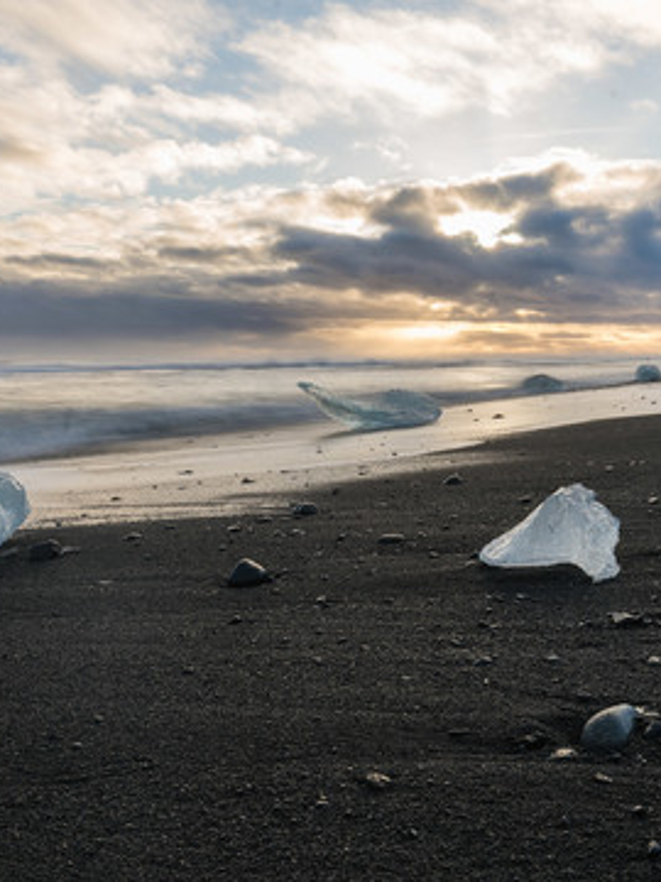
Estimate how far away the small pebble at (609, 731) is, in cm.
188.5
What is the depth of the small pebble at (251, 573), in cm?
360.3
